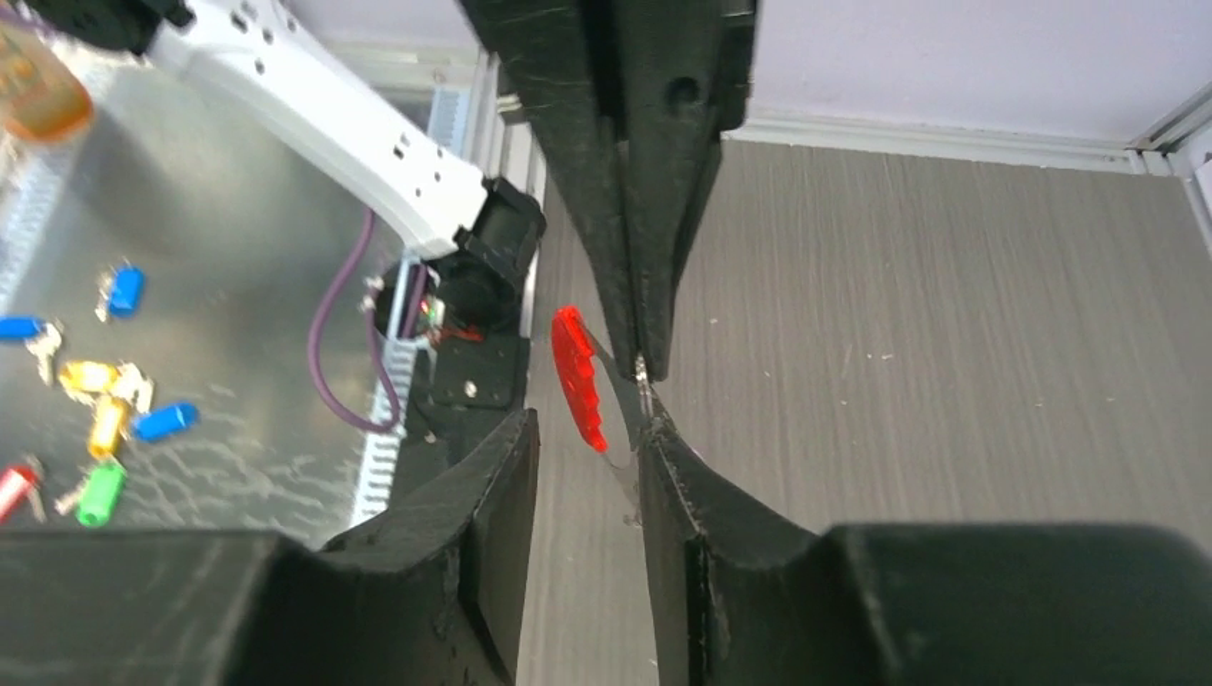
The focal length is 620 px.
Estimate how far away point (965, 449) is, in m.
0.55
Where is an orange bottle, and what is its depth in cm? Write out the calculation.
Location: (43, 96)
Edge pixels: (47, 46), (47, 142)
Apparent size = 142 - 46 = 96 px
Physical size ≈ 8.9 cm
Distance from the camera = focal length * physical size / apparent size = 620 * 8.9 / 96 = 57.5 cm
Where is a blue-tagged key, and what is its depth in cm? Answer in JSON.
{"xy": [175, 418], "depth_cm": 50.8}
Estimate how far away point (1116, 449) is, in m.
0.56
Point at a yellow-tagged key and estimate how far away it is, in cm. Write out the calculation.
Location: (86, 378)
Edge pixels: (59, 376), (117, 376)
Apparent size = 117 - 59 = 58 px
Physical size ≈ 4.9 cm
Distance from the camera = focal length * physical size / apparent size = 620 * 4.9 / 58 = 52.4 cm
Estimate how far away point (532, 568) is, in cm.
49.0
